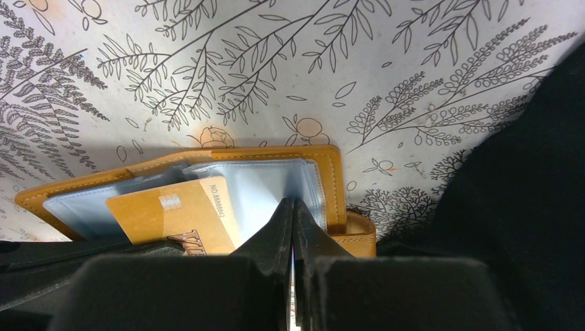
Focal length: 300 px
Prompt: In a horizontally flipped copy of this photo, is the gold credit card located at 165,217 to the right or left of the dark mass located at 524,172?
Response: right

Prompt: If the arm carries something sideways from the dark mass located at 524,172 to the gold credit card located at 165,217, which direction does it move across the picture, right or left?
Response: left

